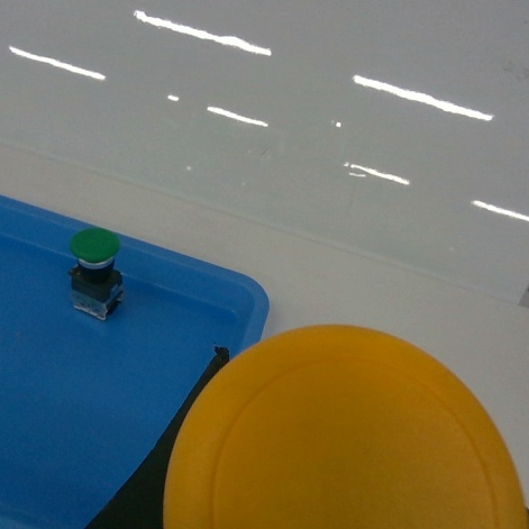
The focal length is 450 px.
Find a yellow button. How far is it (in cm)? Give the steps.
Location: (346, 434)
Endpoints: (182, 426), (495, 426)
Span in pixels = 495 - 182 = 313 px
Physical span ≈ 4.8 cm
Depth = focal length * physical span / span in pixels = 450 * 4.8 / 313 = 6.9 cm
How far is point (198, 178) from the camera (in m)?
0.56
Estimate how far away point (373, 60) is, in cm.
48.9
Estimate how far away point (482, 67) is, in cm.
48.0
